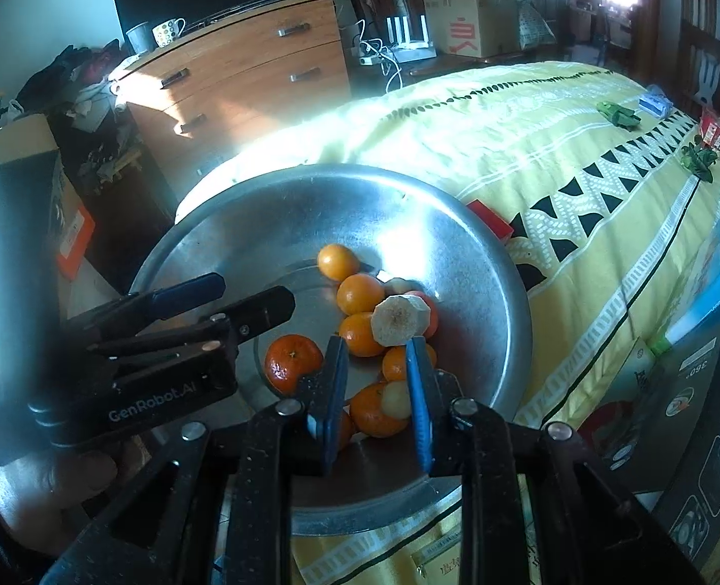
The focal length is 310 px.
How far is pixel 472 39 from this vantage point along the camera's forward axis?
1.032 m

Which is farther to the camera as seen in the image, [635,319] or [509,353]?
[635,319]

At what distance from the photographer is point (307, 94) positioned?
0.961 m

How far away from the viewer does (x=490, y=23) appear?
0.970 meters

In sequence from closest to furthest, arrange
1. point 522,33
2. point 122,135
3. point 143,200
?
point 122,135, point 143,200, point 522,33

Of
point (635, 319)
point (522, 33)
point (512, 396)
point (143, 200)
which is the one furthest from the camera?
point (522, 33)

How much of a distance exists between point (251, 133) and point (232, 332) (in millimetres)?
1091

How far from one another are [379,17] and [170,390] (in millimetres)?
1694

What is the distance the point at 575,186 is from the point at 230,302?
443 mm

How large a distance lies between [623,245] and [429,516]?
0.343 metres

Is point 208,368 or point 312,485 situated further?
point 312,485

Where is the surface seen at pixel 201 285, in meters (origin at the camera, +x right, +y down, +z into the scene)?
(-0.104, -0.003, 0.187)

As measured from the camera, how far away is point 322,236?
0.974 feet

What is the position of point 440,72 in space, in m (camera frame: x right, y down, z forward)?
(0.343, -0.945, 1.072)

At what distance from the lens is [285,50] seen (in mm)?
802

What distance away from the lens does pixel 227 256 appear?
0.879 ft

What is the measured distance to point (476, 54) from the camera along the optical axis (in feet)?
3.561

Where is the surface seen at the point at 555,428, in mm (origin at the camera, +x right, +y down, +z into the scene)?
(52, 38, 67)

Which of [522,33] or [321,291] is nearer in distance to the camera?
[321,291]

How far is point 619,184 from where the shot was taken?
1.049 ft

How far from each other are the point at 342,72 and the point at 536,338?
114.4 cm

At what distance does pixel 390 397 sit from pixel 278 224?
18.7cm

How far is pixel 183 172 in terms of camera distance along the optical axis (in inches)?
36.97
